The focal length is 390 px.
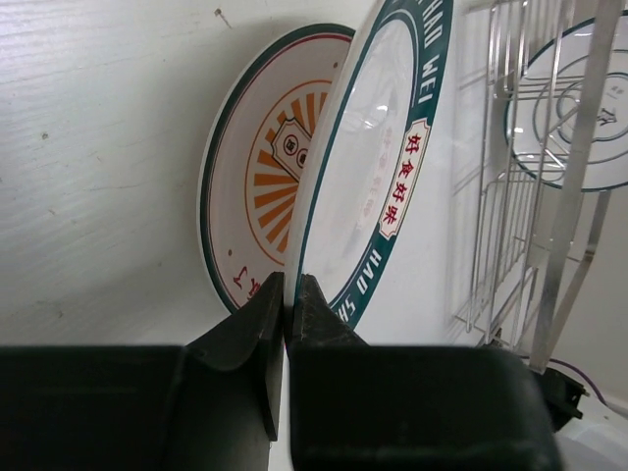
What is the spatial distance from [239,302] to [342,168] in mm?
87

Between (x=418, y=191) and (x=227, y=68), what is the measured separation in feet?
0.74

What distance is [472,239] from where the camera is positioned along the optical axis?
49.7cm

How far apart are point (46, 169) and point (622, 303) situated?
96.1 centimetres

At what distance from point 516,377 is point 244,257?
0.18 m

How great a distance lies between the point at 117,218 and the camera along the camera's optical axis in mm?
155

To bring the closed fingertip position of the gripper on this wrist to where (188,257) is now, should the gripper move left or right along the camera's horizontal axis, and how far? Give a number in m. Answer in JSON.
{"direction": "left", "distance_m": 0.051}

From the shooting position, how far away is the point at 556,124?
1.409 ft

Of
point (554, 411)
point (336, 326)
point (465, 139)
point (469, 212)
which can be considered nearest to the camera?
point (336, 326)

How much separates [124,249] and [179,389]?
140 mm

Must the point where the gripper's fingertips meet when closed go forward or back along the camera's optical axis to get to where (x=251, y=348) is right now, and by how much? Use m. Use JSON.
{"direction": "back", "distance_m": 0.073}

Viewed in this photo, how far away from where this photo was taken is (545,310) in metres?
0.39

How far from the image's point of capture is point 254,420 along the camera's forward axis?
6.2 cm

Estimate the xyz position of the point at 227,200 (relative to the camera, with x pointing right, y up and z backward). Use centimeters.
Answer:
(-3.9, 1.9, -18.9)

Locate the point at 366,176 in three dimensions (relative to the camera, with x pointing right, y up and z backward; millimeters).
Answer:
(33, 35, -214)

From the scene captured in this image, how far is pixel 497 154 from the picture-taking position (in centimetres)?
48.4

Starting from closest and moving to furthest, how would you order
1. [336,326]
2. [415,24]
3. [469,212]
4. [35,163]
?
[336,326], [35,163], [415,24], [469,212]

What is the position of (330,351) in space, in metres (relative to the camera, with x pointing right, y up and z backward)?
(0.002, -0.010, -0.034)

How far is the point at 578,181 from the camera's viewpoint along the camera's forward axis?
30.9 cm

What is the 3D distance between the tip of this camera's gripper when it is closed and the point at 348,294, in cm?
7.9

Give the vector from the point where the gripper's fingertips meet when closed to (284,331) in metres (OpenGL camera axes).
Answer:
(0.000, -0.004, 0.061)

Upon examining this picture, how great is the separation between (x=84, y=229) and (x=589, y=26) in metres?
0.46

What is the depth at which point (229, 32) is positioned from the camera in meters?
0.17

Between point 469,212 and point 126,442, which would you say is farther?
point 469,212

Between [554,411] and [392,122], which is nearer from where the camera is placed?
[392,122]

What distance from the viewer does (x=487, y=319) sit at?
651mm
